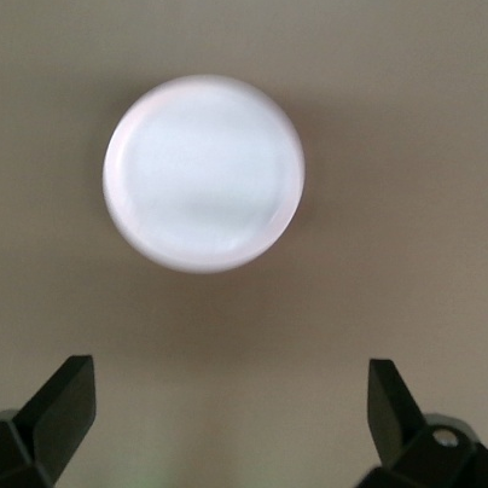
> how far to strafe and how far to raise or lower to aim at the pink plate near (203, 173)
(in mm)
Left: 47 millimeters, up: 52 millimeters
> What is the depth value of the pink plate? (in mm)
453 millimeters
